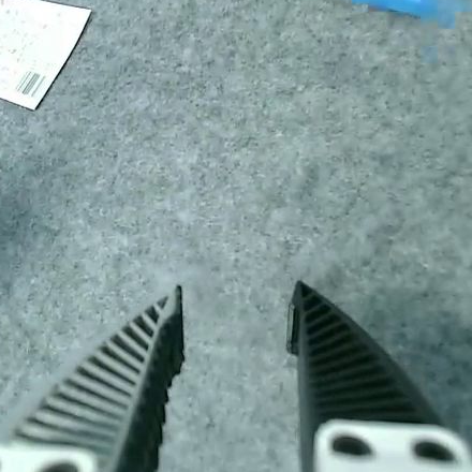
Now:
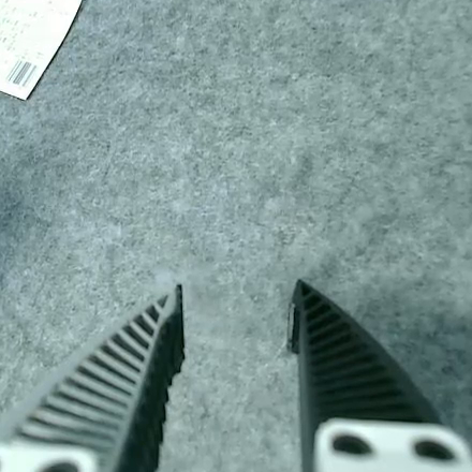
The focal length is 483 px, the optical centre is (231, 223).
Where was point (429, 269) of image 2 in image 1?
[434, 280]
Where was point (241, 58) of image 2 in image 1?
[248, 70]
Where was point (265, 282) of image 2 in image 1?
[271, 292]
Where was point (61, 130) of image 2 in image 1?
[69, 140]
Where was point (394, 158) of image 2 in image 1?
[399, 169]
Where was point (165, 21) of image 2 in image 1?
[172, 34]
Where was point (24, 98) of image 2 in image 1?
[32, 108]
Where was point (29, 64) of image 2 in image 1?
[38, 75]
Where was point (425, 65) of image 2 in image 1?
[429, 78]
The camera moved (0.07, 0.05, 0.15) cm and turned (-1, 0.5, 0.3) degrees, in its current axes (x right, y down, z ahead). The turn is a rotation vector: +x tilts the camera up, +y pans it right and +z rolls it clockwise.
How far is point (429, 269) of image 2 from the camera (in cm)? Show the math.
Match in image 1: (434, 280)
Lens distortion: small
Corrected for the turn = (434, 280) rotated by (1, -0.5, -0.3) degrees = (429, 270)
Disparity in y = 270 − 269 = 1 px, too small to triangulate
Depth ≈ 16.0 cm
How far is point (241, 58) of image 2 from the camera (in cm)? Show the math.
Match in image 1: (248, 70)
Lens distortion: small
Corrected for the turn = (248, 70) rotated by (1, -0.5, -0.3) degrees = (243, 61)
Disparity in y = 61 − 58 = 3 px, too small to triangulate
Depth ≈ 21.0 cm
